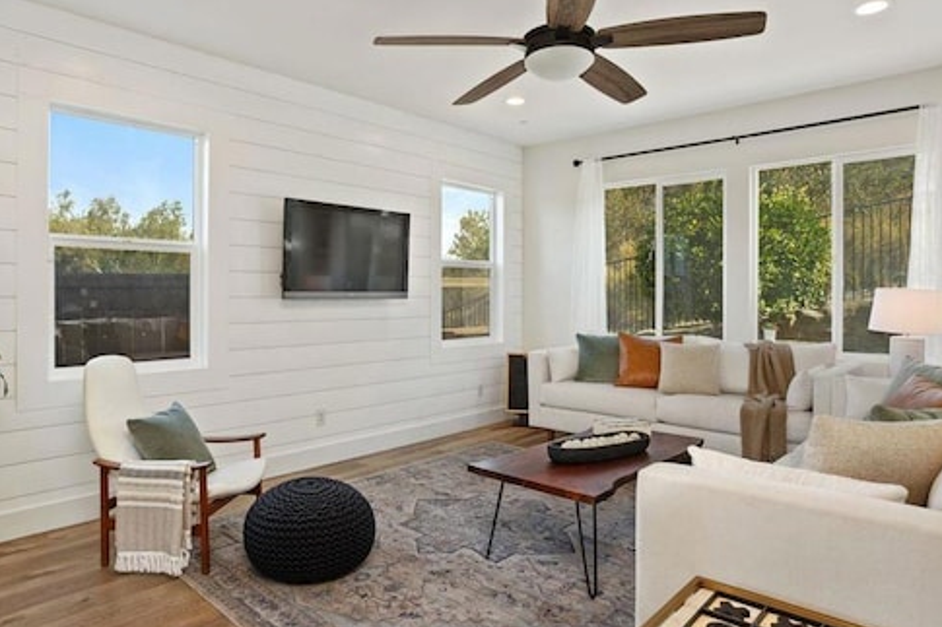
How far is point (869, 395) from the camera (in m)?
3.297
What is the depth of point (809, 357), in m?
4.355
